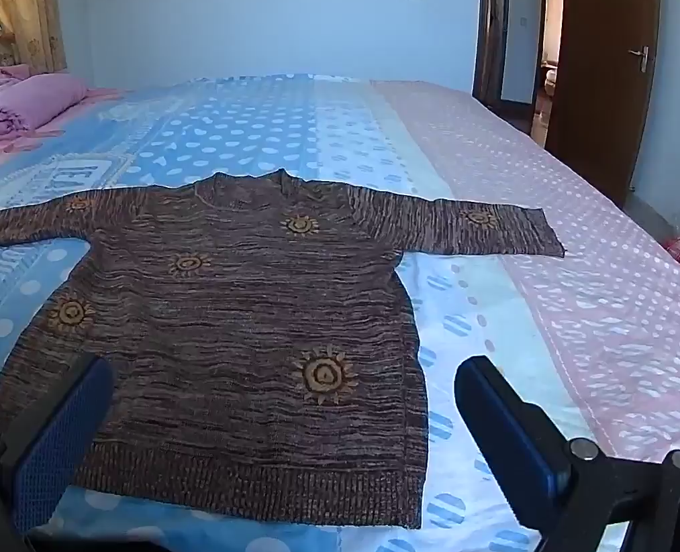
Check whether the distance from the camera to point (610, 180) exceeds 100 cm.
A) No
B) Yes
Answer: B)
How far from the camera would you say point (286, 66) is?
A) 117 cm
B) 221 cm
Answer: B)
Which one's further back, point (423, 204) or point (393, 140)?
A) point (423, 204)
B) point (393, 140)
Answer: B)
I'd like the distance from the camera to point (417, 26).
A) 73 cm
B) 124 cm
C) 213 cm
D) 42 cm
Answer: C)
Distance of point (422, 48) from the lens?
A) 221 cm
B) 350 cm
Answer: A)
